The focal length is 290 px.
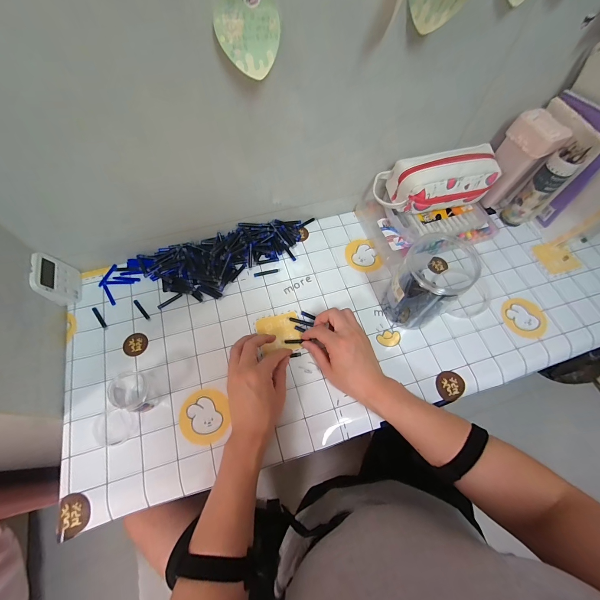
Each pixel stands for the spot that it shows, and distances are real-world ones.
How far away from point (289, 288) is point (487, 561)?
433 millimetres

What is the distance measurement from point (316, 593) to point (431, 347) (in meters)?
0.375

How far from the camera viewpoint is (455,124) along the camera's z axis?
1.756 ft

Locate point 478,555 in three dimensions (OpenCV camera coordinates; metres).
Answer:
(0.167, 0.239, 0.271)

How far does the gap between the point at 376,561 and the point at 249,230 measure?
0.528m

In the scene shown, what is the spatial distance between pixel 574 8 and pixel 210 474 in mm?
827

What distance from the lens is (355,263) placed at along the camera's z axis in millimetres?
587

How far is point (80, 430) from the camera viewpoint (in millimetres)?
426

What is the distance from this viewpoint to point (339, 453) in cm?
107.9

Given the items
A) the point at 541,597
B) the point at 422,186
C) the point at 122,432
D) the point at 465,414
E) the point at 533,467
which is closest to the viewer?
the point at 541,597

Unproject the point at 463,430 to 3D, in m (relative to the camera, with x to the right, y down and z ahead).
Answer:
(0.219, 0.175, 0.389)

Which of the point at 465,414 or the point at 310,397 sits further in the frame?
the point at 465,414

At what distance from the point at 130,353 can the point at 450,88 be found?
0.679 metres

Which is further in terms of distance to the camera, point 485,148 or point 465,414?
point 465,414

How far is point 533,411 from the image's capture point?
4.316 feet

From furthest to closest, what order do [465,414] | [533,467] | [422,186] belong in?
[465,414], [422,186], [533,467]

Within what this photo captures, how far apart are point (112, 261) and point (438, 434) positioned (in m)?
0.630

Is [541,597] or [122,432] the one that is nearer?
[541,597]

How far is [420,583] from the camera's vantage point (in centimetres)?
26.1

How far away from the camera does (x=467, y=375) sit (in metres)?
0.500

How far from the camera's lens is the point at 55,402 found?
0.433 m

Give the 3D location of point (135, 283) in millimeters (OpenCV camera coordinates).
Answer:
(-311, -31, 547)

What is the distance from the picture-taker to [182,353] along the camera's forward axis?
19.11 inches
